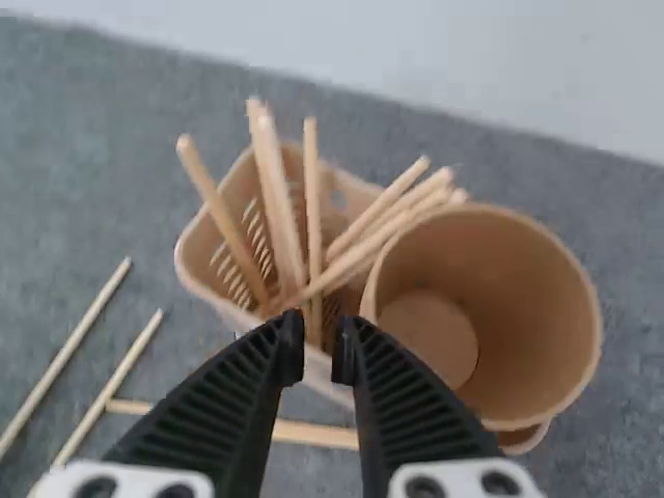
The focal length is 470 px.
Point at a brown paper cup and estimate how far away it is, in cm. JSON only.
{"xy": [480, 291], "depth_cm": 20.9}
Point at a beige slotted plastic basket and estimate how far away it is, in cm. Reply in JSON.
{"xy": [205, 269], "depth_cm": 19.3}
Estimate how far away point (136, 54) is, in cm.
41.3
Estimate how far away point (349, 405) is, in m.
0.308
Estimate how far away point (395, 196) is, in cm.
18.7
